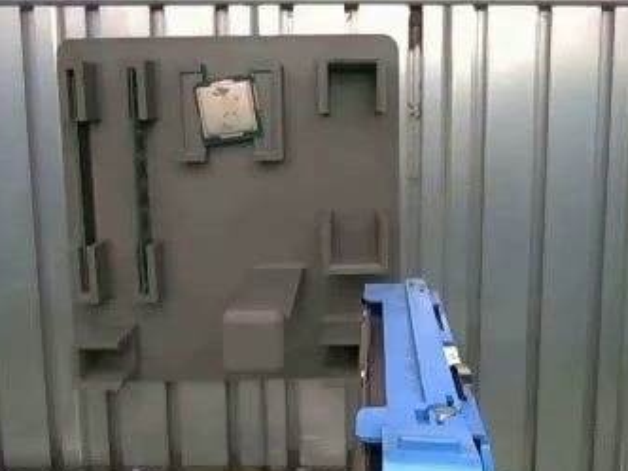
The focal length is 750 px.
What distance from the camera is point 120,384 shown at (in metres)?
0.461

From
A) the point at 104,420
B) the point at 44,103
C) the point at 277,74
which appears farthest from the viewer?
the point at 104,420

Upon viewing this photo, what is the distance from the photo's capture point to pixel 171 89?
46.0 cm

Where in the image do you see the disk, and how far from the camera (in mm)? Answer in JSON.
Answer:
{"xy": [411, 360], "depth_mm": 184}

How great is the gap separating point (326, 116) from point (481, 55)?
10.5 cm

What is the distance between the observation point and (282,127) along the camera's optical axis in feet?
1.485

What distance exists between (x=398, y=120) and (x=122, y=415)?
266mm

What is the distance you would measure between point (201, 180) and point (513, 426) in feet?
0.859

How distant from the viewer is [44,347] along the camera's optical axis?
0.506m

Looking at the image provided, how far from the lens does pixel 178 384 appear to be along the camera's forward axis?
1.655ft

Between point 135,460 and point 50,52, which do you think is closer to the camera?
point 50,52

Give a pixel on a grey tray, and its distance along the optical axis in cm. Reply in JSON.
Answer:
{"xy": [282, 190], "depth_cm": 46.9}

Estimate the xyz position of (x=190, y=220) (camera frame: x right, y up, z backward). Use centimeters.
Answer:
(-7.7, 1.0, -47.6)

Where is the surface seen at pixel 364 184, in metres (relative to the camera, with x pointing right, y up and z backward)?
(0.032, 0.032, -0.466)

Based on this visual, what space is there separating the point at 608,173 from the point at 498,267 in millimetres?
93

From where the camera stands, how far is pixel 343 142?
1.516ft

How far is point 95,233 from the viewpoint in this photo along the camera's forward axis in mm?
478

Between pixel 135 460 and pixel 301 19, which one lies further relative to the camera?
pixel 135 460

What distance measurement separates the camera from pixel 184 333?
49.0cm
